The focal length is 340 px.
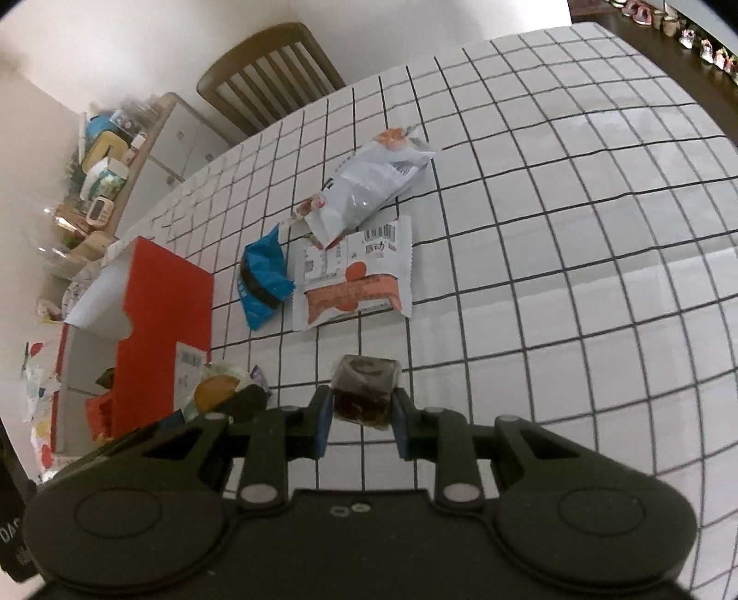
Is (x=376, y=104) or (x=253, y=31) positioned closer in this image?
(x=376, y=104)

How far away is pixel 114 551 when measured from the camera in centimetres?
3.3

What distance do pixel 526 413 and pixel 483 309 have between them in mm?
71

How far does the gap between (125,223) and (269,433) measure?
0.812 m

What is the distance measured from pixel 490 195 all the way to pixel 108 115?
1256 mm

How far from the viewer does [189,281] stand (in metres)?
0.323

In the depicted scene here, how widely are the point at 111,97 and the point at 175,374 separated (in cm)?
115.2

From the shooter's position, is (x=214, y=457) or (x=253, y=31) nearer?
(x=214, y=457)

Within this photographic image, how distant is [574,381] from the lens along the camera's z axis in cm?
16.8

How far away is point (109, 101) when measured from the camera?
2.512ft

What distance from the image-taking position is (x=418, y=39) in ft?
2.466

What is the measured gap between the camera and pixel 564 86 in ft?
0.746

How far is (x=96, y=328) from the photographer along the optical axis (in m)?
0.406

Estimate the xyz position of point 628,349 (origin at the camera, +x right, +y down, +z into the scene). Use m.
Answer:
(0.157, 0.021, 0.156)

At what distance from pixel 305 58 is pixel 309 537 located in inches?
39.62

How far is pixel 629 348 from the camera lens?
156mm

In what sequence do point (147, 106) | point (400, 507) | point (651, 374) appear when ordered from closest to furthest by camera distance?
point (400, 507)
point (651, 374)
point (147, 106)

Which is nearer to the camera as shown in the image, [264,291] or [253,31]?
[264,291]

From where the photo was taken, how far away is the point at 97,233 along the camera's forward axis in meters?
0.582

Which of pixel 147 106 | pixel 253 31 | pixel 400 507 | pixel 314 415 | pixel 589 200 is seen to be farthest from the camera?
pixel 147 106

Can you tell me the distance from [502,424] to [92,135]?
1.279 meters

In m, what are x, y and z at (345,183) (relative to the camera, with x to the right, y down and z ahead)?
(-0.011, -0.097, 0.244)

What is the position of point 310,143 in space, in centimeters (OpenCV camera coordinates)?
(-5.9, -20.0, 36.3)
